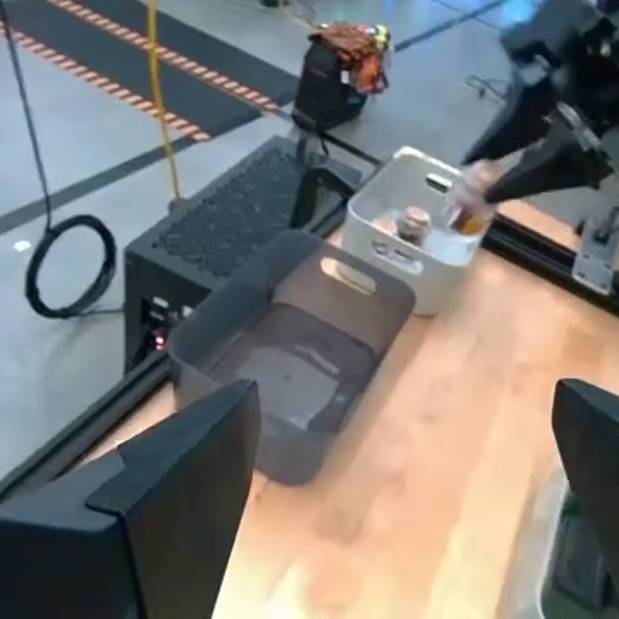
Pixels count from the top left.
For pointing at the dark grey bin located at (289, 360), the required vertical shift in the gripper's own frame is down.
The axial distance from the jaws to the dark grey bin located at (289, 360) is 365mm.
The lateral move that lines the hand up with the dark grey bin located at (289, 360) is 69mm left.
